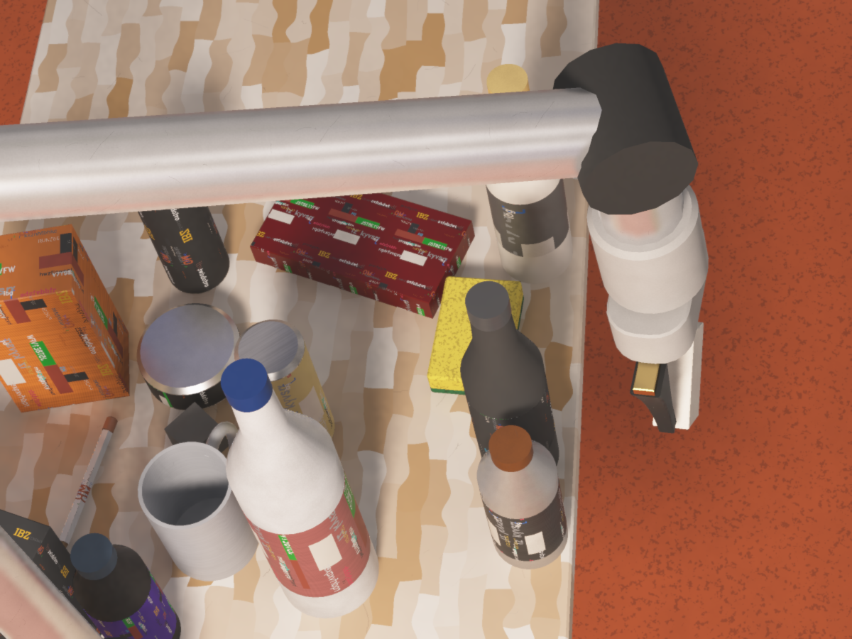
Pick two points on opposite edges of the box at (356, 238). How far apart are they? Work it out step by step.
True size: about 16.8 cm
Edge pixels: (270, 210), (457, 271)
Size in the image = sqrt((457 - 270)^2 + (271 - 210)^2) = 197 px
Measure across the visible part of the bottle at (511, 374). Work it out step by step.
True size: about 5.8 cm
Edge pixels: (463, 384), (543, 369)
Size in the image = sqrt((543 - 463)^2 + (384 - 369)^2) = 81 px
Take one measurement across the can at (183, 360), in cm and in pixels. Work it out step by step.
True size: about 8.8 cm
Edge pixels: (173, 407), (197, 303)
Size in the image = sqrt((197 - 173)^2 + (407 - 303)^2) = 107 px
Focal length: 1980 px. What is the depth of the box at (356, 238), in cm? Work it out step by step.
Distance = focal length * true size / size in the image = 1980 * 16.8 / 197 = 168.9 cm
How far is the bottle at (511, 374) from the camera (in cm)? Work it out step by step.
Distance = focal length * true size / size in the image = 1980 * 5.8 / 81 = 141.8 cm
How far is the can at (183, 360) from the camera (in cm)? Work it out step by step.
Distance = focal length * true size / size in the image = 1980 * 8.8 / 107 = 162.8 cm
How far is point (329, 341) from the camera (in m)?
1.614
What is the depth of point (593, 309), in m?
2.695
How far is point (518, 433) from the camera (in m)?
1.378
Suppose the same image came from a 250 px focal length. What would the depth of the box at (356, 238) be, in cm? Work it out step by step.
Distance = focal length * true size / size in the image = 250 * 16.8 / 197 = 21.3 cm
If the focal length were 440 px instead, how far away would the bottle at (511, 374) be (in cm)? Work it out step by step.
Distance = focal length * true size / size in the image = 440 * 5.8 / 81 = 31.5 cm
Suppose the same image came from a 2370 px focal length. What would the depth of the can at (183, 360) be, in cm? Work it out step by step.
Distance = focal length * true size / size in the image = 2370 * 8.8 / 107 = 194.9 cm
